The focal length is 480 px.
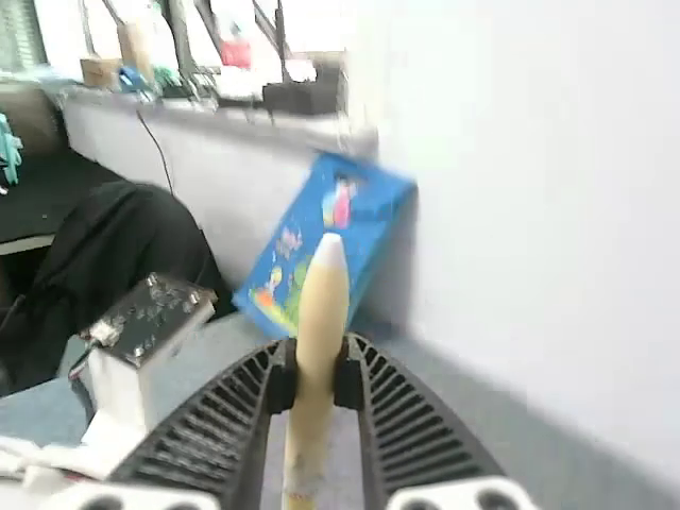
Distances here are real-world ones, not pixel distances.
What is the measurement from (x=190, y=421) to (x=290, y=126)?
704 millimetres

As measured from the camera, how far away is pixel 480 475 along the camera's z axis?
0.08 m

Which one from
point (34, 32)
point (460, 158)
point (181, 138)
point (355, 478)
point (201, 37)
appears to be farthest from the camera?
point (34, 32)

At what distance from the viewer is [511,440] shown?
49.6cm

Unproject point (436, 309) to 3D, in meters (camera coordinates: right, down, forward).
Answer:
(0.116, 0.072, 0.641)

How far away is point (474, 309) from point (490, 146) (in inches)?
7.81

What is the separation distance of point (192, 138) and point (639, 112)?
0.88 meters

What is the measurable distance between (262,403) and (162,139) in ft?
3.94

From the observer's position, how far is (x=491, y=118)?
50.8 cm

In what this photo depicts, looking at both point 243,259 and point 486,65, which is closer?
point 486,65

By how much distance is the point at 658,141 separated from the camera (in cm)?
39.5

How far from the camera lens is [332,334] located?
0.12m

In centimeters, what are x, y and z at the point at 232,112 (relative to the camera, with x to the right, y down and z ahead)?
(-22.7, -27.7, 92.6)

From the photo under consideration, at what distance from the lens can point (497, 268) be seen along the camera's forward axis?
21.57 inches

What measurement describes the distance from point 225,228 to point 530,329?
2.295ft

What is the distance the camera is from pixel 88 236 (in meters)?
0.88

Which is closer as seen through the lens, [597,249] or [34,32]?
[597,249]

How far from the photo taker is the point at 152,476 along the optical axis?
77 millimetres

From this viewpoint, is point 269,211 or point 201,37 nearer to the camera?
point 269,211

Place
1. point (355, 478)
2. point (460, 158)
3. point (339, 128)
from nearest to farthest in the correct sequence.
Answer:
point (355, 478), point (460, 158), point (339, 128)

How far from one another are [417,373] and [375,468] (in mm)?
530

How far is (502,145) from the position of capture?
0.51 metres

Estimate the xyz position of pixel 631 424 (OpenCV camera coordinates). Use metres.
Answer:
(0.278, 0.166, 0.473)
